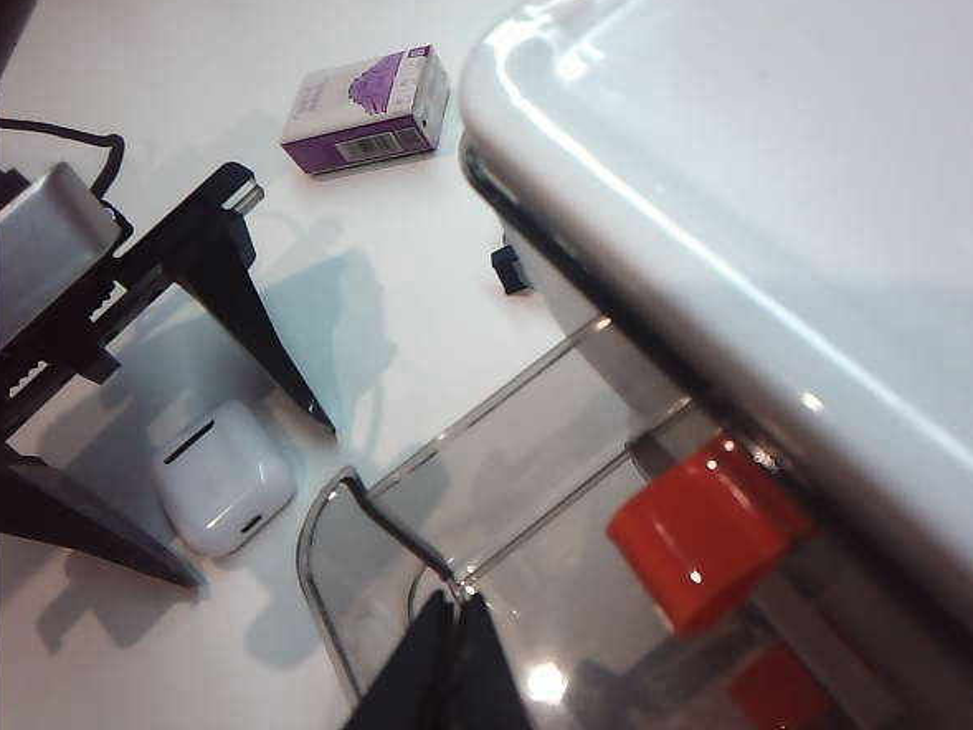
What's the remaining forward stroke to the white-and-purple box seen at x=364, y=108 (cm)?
30.0
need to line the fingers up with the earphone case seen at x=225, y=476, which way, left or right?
left
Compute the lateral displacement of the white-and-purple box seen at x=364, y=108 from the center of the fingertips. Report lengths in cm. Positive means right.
-7.7
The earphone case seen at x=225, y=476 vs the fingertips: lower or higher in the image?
higher
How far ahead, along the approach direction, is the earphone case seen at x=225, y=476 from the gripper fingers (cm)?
13.4
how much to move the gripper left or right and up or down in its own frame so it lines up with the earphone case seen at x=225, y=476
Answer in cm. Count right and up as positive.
[-10.0, -10.0]
